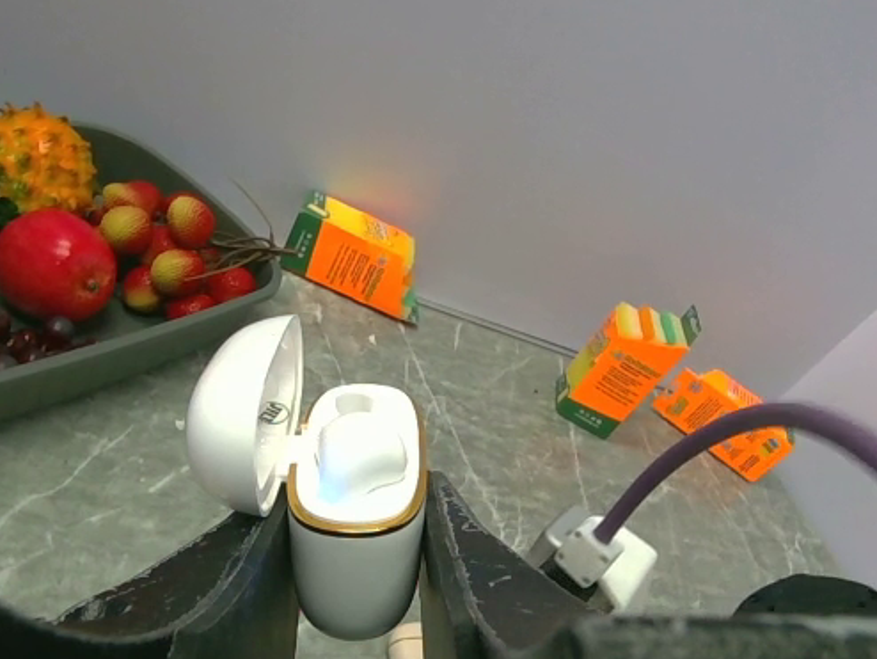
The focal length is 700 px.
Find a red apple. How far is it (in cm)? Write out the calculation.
Pixel: (52, 262)
Edge pixels: (54, 208), (54, 315)
Span in pixels = 315 - 208 = 107 px
Real span ~ 7.5 cm
Distance from the camera = focal length * real span / span in pixels = 700 * 7.5 / 107 = 49.1 cm
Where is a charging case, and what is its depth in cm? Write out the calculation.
Pixel: (348, 459)
Edge pixels: (226, 342), (416, 579)
Span in pixels = sqrt((416 - 226)**2 + (579 - 342)**2) = 304 px
Real span ~ 5.1 cm
Distance from the camera = focal length * real span / span in pixels = 700 * 5.1 / 304 = 11.7 cm
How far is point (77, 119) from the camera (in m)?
0.66
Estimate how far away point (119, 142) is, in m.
0.63
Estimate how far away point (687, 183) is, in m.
0.77
